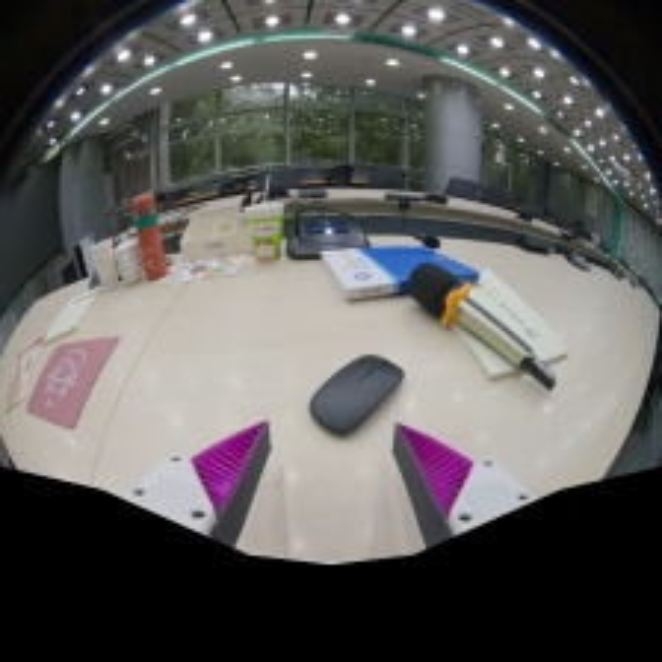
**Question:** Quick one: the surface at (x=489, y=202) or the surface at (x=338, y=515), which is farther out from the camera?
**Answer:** surface at (x=489, y=202)

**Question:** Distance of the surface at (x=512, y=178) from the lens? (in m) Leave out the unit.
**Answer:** 4.33

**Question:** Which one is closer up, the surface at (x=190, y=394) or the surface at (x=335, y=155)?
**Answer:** surface at (x=190, y=394)

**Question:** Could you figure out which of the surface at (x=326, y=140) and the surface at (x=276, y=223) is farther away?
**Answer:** surface at (x=326, y=140)

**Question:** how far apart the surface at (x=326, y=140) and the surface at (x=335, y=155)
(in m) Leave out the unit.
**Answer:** 0.38

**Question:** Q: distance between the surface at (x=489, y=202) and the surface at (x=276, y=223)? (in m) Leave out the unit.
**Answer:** 4.31

